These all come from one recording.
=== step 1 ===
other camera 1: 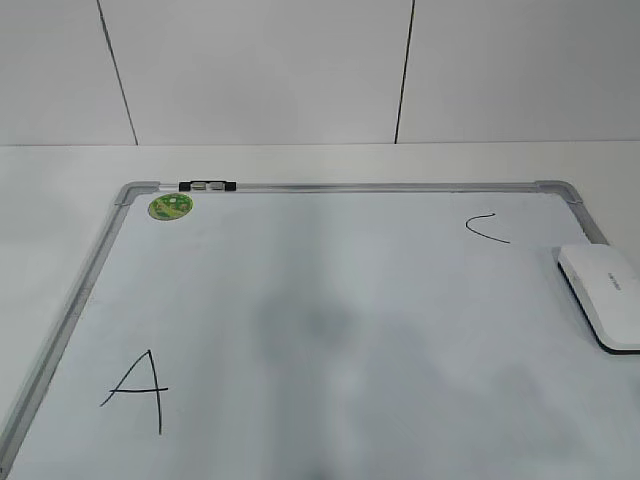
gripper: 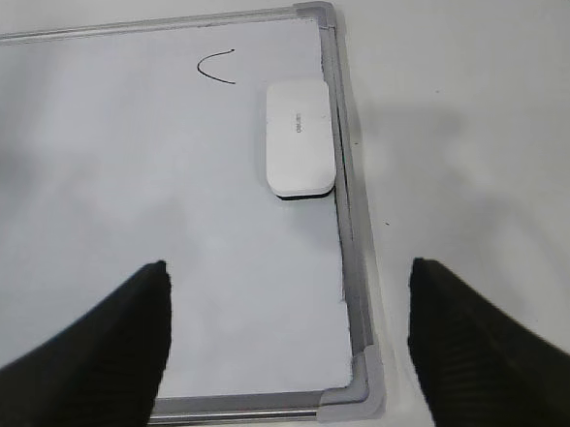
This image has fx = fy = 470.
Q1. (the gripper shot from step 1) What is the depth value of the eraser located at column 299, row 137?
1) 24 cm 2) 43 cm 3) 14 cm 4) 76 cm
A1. 2) 43 cm

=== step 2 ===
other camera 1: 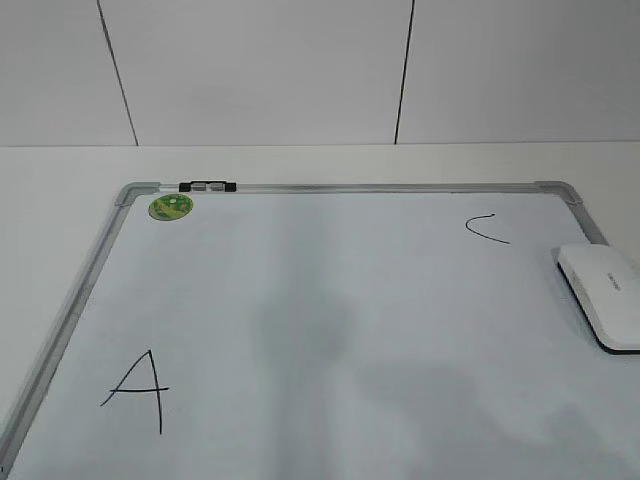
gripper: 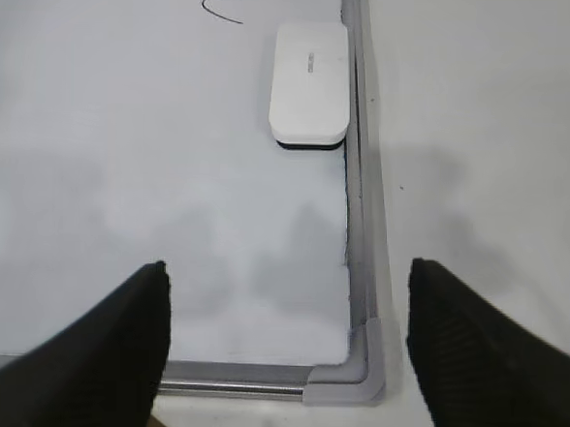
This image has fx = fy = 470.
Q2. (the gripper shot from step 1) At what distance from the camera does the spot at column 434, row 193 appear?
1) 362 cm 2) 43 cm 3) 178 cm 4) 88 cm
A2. 2) 43 cm

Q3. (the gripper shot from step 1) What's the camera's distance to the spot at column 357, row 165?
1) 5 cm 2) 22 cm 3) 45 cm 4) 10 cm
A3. 3) 45 cm

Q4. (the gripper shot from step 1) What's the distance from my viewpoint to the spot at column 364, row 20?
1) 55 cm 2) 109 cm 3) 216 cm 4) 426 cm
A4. 1) 55 cm

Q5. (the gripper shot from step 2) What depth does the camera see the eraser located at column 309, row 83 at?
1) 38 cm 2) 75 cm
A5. 1) 38 cm

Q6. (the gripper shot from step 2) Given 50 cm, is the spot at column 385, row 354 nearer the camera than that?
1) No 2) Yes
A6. 2) Yes

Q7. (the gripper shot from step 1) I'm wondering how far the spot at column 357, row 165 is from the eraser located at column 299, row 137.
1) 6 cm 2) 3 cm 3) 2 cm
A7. 1) 6 cm

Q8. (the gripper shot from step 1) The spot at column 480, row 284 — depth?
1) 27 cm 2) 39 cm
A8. 2) 39 cm

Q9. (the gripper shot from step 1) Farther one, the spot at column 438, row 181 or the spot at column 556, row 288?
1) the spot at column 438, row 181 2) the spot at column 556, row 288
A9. 1) the spot at column 438, row 181

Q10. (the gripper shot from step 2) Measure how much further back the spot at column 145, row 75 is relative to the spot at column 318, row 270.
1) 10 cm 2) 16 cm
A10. 1) 10 cm

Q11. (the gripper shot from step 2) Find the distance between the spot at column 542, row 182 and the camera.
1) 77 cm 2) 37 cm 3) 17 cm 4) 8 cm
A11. 2) 37 cm

